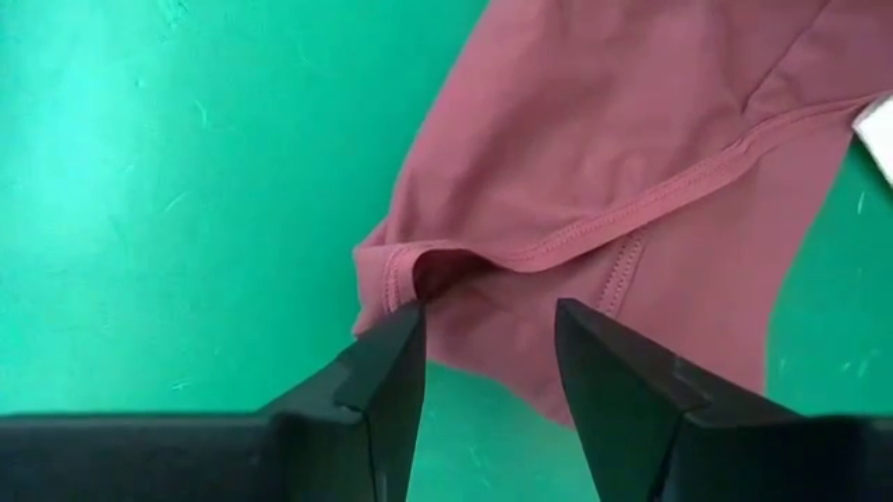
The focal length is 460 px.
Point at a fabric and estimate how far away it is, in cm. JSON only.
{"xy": [624, 159], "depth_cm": 12.2}
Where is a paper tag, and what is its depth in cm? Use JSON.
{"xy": [872, 124], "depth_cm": 12.1}
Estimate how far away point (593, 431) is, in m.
0.086
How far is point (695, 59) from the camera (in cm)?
12.0
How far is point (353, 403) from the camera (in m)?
0.060
